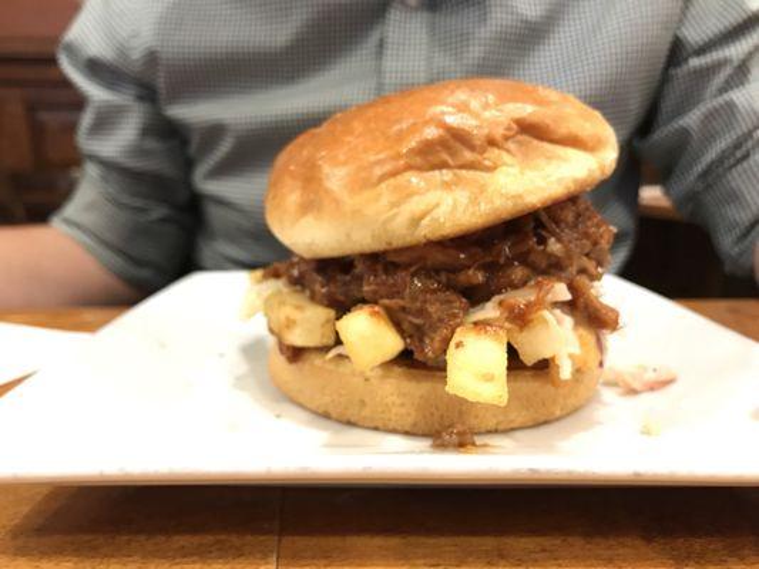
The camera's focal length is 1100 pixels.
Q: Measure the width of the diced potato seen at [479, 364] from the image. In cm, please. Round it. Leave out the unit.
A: 2
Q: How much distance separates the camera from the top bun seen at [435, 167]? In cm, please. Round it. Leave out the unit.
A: 34
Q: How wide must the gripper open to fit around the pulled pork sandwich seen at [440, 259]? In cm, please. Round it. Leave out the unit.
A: 13
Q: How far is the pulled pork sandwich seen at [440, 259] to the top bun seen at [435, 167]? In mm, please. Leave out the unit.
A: 30
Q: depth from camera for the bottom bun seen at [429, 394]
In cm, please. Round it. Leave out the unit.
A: 35
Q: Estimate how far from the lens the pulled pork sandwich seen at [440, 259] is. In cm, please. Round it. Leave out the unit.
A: 35
